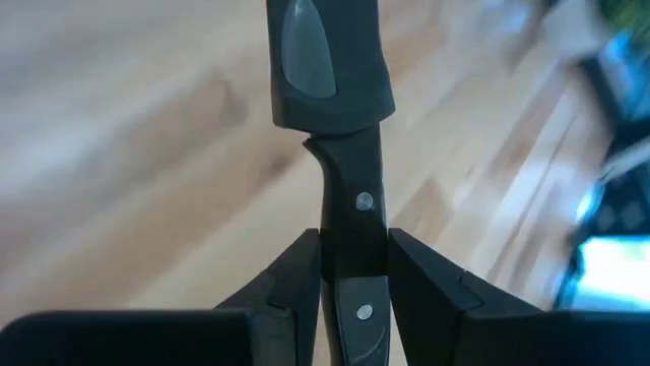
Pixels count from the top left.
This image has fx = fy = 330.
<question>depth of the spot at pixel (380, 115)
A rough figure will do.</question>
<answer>About 9 centimeters</answer>
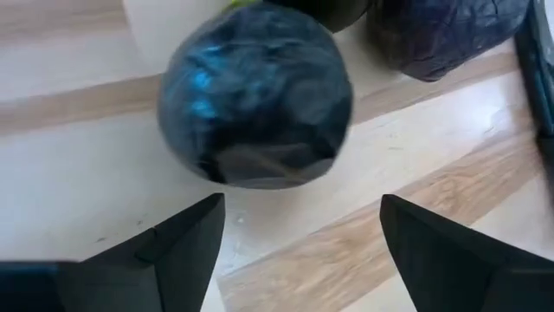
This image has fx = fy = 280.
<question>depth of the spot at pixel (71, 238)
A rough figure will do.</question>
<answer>About 10 centimeters</answer>
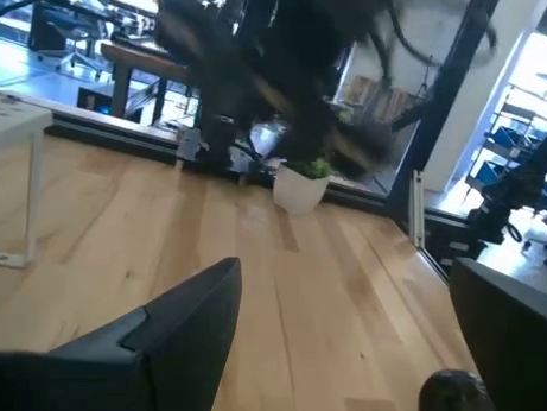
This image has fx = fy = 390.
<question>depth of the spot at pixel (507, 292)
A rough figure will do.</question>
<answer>About 8 centimeters</answer>
